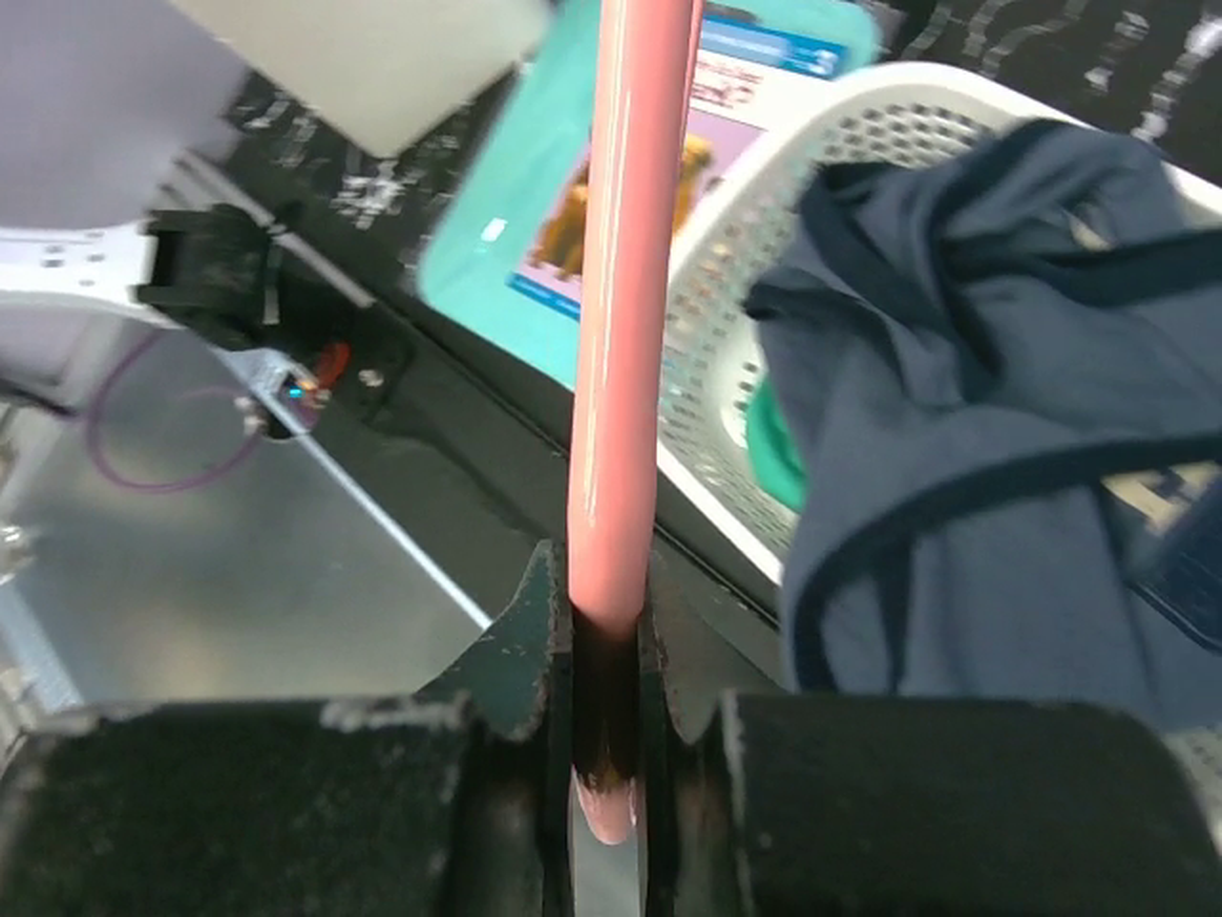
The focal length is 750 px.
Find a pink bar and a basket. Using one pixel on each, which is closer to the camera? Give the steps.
Pink bar: at (646, 39), depth: about 8.4 cm
Basket: at (898, 113), depth: about 37.9 cm
Comparison: 8.4 < 37.9
Closer: pink bar
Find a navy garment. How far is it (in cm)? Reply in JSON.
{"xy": [982, 358], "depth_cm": 31.4}
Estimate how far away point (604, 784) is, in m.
0.112
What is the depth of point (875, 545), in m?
0.318
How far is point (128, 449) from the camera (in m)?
0.717
